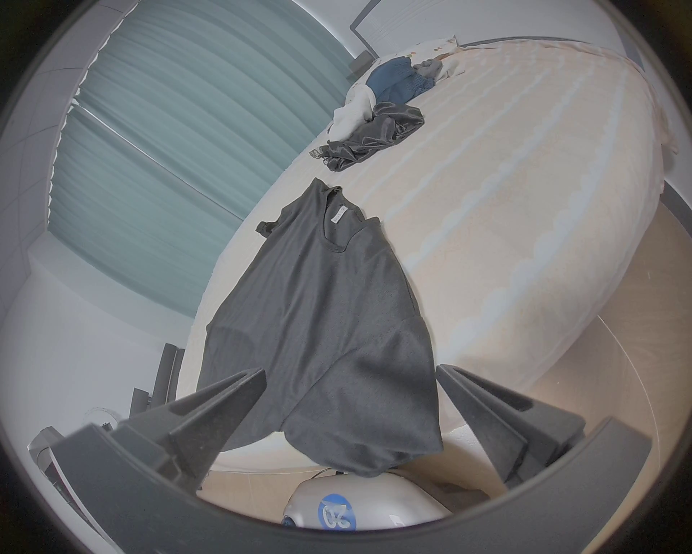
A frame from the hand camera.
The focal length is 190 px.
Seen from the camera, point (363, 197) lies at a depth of 27.7 cm.
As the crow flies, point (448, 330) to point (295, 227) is 34.8 cm.
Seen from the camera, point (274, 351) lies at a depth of 22.9 cm.
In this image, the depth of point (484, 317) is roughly 10.5 cm.
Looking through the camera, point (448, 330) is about 11.7 cm away.
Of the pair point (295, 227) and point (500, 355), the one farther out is point (295, 227).
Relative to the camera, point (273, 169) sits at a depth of 140.7 cm.
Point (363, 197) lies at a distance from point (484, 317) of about 23.8 cm.
